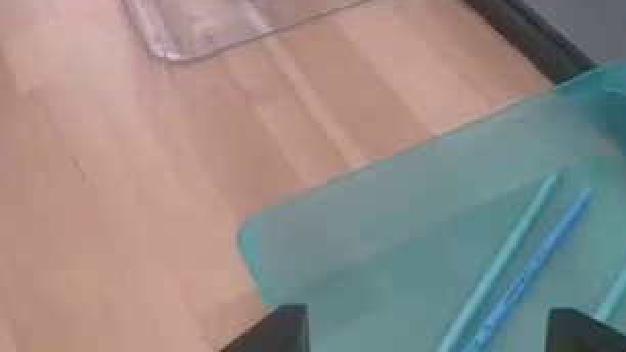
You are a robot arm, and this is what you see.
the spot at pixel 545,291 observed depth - 354 mm
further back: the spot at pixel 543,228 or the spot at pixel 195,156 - The spot at pixel 195,156
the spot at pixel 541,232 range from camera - 378 mm
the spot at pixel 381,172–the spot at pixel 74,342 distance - 189 mm
